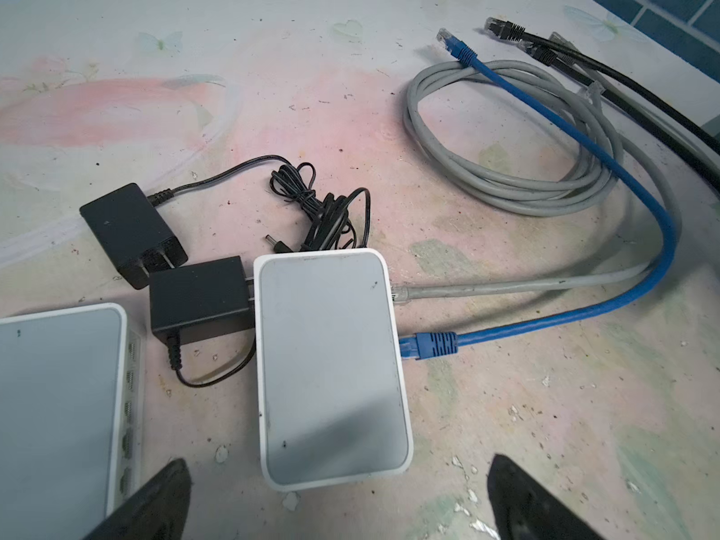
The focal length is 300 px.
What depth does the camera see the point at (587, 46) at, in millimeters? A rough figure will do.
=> 426
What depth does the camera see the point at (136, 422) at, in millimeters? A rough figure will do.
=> 140
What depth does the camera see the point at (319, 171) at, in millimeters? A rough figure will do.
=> 249
